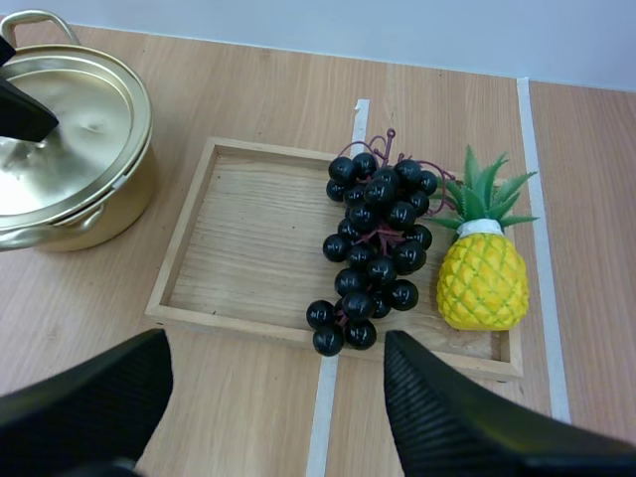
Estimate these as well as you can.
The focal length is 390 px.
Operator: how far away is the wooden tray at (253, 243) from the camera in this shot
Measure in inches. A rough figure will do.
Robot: 12 in
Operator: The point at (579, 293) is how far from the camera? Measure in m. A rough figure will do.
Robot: 0.31 m
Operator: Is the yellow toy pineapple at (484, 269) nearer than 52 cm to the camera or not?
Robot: yes
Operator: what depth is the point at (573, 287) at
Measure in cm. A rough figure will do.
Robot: 31 cm
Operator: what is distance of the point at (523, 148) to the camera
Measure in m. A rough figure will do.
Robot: 0.37 m
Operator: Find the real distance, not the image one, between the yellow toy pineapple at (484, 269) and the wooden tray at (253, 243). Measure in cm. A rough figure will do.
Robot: 17 cm
